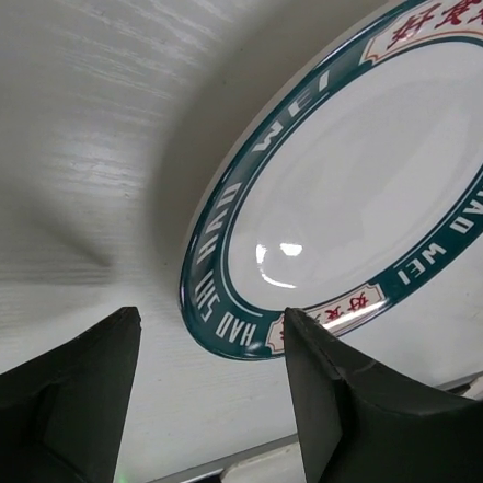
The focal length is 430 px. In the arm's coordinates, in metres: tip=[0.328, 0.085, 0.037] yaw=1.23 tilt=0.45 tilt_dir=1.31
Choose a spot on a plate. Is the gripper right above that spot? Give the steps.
Plate: pixel (370, 175)
Going straight down, the gripper lands at: (199, 299)
Offset right in the image ≈ 0.078 m
Offset up in the image ≈ 0.021 m
Image right, in the arm's axes = (cos(yaw), sin(yaw)) = (cos(1.23), sin(1.23)) = (0.334, 0.942)
Image up, in the arm's axes = (-sin(yaw), cos(yaw)) = (-0.942, 0.334)
Move = offset right × image right + offset up × image up = 0.078 × (0.334, 0.942) + 0.021 × (-0.942, 0.334) = (0.006, 0.080) m
New position = tip + move = (0.328, 0.085) + (0.006, 0.080) = (0.334, 0.165) m
Distance to move = √(0.006² + 0.080²) = 0.080 m
Lined up (within 0.02 m)? 0.080 ≥ 0.02, so no
